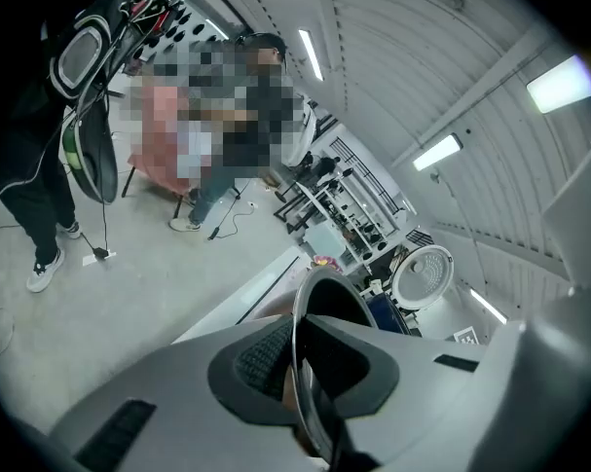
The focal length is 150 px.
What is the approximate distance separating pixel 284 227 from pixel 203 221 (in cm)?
157.6

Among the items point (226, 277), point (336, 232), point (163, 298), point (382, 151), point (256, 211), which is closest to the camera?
point (163, 298)

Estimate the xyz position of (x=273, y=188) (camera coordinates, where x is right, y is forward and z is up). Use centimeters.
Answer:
(-57.8, 373.0, 124.1)

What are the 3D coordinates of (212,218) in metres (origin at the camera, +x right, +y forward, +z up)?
(-0.879, 1.456, 0.193)

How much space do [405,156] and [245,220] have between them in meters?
3.110

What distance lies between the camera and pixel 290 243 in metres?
2.485

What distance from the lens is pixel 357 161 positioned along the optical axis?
3.770 metres

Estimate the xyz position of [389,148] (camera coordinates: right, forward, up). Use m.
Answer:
(2.111, 2.749, 1.999)

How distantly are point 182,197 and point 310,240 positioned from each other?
6.645 ft

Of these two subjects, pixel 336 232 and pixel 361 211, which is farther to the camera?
pixel 361 211

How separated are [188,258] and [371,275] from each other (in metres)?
3.898

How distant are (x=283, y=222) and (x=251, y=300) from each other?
257.9cm

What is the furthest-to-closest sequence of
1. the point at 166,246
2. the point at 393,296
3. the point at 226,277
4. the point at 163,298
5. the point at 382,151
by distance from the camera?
1. the point at 382,151
2. the point at 226,277
3. the point at 166,246
4. the point at 163,298
5. the point at 393,296

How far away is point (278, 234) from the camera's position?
2395 mm

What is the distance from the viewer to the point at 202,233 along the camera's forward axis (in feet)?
4.031

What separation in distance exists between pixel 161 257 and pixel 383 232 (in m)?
4.086

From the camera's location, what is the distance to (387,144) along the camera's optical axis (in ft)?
8.900

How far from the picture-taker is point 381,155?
3.264 m

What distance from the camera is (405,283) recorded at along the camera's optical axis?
1.486 feet

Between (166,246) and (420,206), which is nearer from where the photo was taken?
(166,246)

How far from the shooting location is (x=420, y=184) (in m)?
2.674

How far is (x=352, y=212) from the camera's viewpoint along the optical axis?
3495 mm

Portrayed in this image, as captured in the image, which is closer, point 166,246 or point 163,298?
point 163,298
